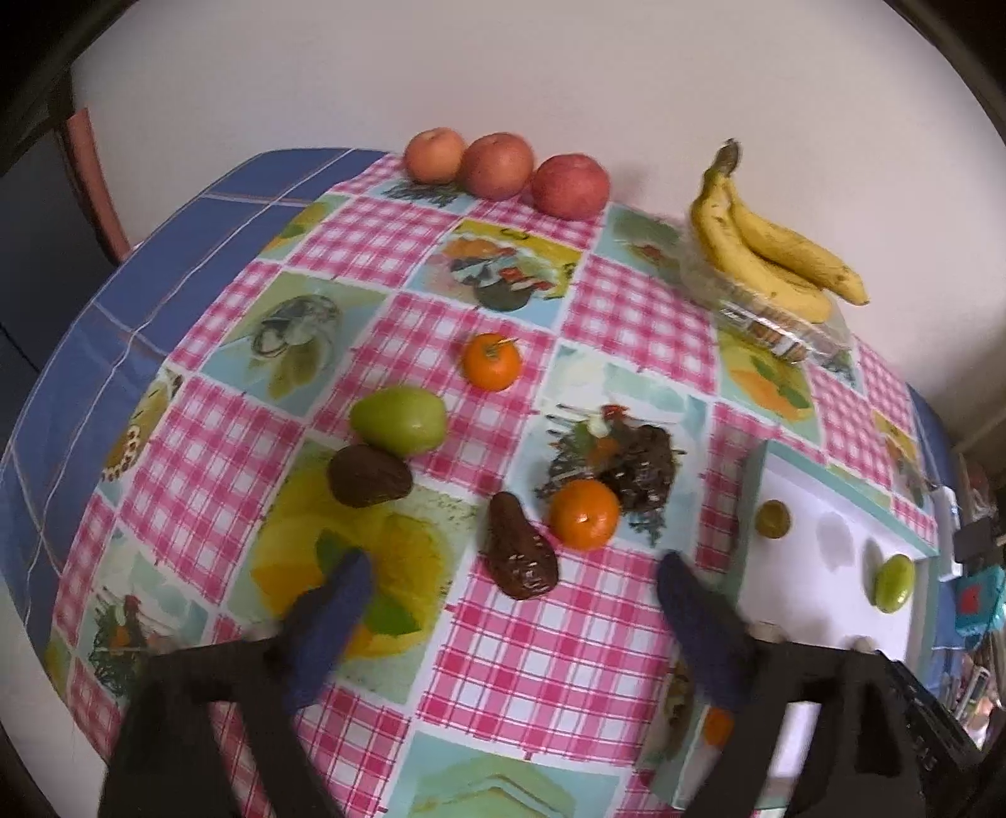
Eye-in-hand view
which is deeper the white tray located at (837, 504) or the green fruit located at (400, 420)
white tray
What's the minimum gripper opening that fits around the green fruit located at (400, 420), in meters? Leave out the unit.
0.035
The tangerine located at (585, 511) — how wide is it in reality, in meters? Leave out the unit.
0.036
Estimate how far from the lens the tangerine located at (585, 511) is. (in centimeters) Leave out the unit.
18.0
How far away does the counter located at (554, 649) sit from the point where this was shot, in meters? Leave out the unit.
0.175
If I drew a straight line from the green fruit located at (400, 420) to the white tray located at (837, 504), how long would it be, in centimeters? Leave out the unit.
31.8
